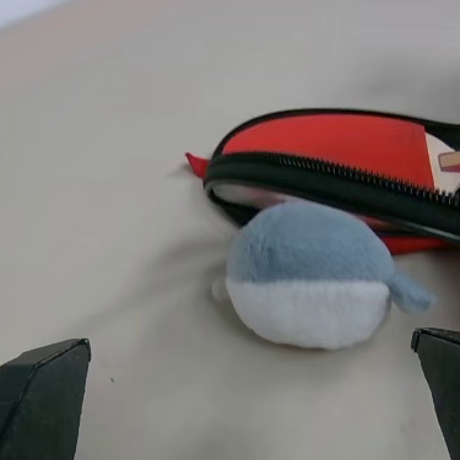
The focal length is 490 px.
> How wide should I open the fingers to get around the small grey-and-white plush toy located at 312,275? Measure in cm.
6.2 centimeters
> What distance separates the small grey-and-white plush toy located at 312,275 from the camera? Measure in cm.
18.8 centimeters
